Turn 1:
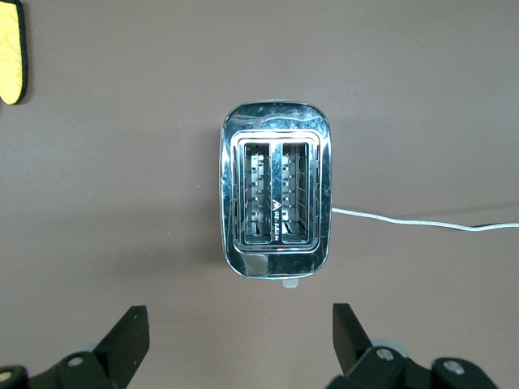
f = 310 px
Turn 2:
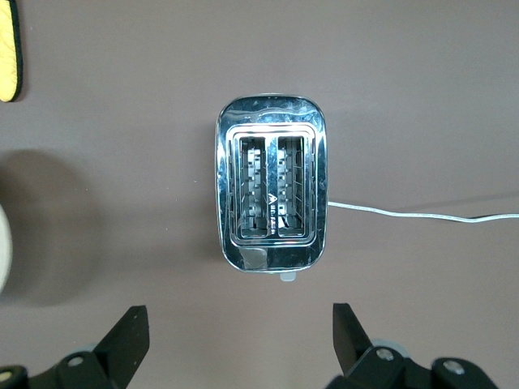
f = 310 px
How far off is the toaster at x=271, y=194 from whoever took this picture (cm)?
43.3cm or so.
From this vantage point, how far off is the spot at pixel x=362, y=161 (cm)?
60.7cm.
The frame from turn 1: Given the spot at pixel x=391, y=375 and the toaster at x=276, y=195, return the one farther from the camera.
It would be the toaster at x=276, y=195.
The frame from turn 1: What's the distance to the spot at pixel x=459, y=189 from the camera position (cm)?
The spot at pixel x=459, y=189 sits about 61.5cm away.
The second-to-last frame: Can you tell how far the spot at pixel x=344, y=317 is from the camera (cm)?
13.9cm.
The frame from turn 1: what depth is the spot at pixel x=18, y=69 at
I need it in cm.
That's 55.2cm.
